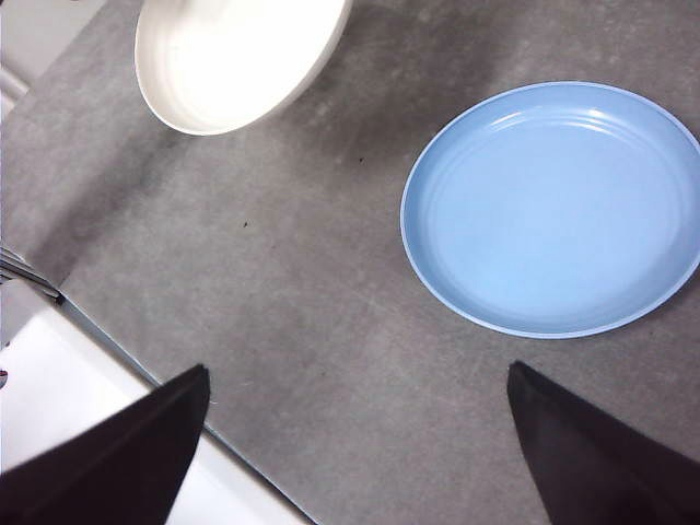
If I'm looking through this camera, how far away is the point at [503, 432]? Approx. 30.8 cm
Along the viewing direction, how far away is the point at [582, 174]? Approx. 35.5 cm
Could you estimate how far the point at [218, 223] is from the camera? Approx. 46.5 cm
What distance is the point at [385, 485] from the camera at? Approx. 31.9 cm
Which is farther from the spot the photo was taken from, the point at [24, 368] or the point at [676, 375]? The point at [24, 368]
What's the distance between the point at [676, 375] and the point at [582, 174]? Approx. 14.7 cm
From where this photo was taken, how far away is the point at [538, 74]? Approx. 41.2 cm
